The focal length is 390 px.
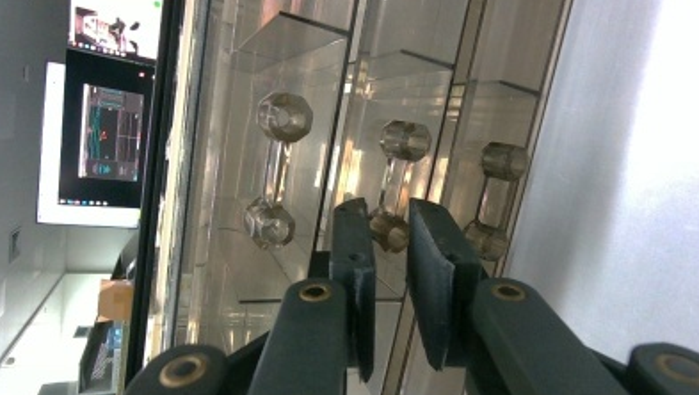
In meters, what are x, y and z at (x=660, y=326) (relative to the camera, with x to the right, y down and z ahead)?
(0.078, 0.032, 0.094)

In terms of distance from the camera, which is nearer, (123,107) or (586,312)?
(586,312)

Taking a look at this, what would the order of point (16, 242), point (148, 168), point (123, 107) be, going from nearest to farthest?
point (148, 168) → point (123, 107) → point (16, 242)

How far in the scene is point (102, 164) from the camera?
143.3 cm

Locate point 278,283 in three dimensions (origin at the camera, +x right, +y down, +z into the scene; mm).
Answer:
(-16, 19, 85)

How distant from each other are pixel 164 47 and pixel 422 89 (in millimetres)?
1079

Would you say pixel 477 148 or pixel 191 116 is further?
pixel 477 148

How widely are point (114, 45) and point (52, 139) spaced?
884 millimetres

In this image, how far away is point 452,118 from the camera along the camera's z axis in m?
0.094

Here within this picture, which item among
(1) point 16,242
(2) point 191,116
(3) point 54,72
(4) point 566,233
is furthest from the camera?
(1) point 16,242

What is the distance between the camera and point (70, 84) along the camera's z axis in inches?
53.88

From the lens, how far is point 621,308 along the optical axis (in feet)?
0.336

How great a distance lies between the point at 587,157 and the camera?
115 mm

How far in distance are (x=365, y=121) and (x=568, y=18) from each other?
7.2 cm

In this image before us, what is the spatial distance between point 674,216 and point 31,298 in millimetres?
3198

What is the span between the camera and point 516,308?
2.52 inches

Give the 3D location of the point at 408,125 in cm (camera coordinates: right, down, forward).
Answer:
(1.3, -1.6, 8.7)

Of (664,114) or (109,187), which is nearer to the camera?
(664,114)

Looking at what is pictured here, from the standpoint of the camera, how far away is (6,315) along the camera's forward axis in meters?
2.338

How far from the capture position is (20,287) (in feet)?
7.836

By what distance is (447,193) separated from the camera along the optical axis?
0.098m

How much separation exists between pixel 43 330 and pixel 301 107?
3187 mm

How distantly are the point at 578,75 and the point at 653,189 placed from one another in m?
0.041
